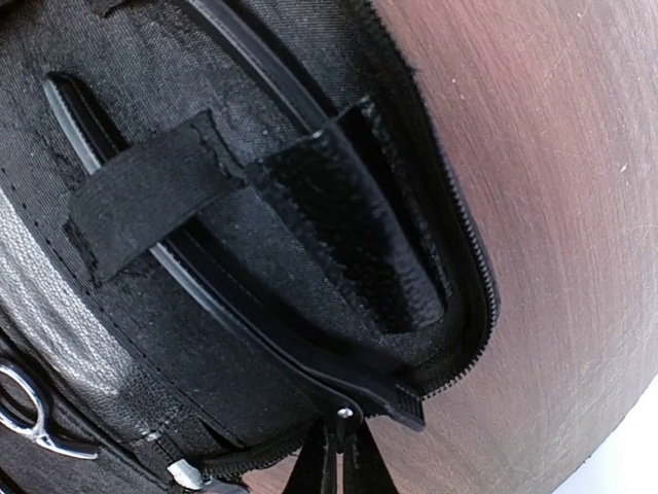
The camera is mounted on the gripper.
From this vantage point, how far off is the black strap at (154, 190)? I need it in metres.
0.061 m
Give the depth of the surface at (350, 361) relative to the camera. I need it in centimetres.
9.3 cm
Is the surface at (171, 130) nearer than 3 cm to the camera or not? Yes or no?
No
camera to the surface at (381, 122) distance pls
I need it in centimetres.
7.6 cm
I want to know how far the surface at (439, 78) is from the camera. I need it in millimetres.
87 mm
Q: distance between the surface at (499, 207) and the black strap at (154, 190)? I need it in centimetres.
9.7 cm
